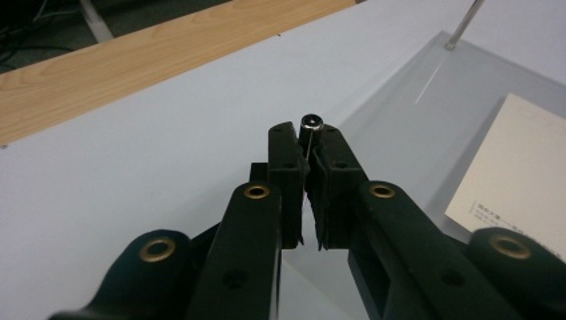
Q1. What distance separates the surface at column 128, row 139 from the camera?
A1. I'd say 175 mm.

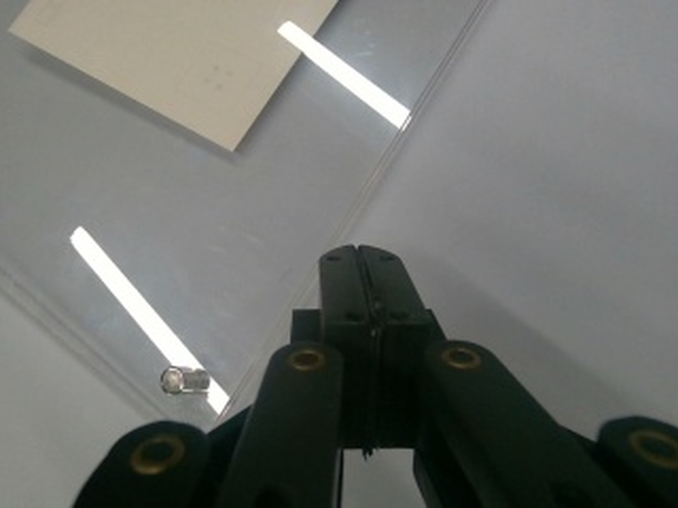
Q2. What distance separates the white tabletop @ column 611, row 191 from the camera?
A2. I'd say 134 mm.

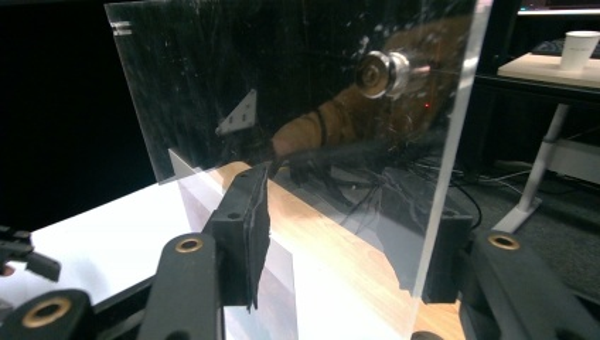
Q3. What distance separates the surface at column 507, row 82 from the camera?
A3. I'd say 789 mm.

